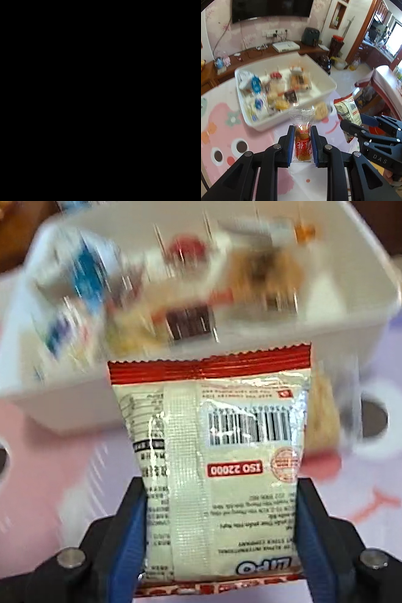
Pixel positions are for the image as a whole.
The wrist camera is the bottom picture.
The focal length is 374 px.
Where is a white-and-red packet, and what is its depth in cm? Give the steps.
Position in the image: (219, 458)
Edges: (211, 366), (236, 578)
Size in the image = √((236 - 211)² + (578 - 366)²) = 213 px
True size ≈ 7.0 cm
Depth = focal length × true size / size in the image = 374 × 7.0 / 213 = 12.3 cm
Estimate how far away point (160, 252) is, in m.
0.422
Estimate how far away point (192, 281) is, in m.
0.330
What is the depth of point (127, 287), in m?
0.341
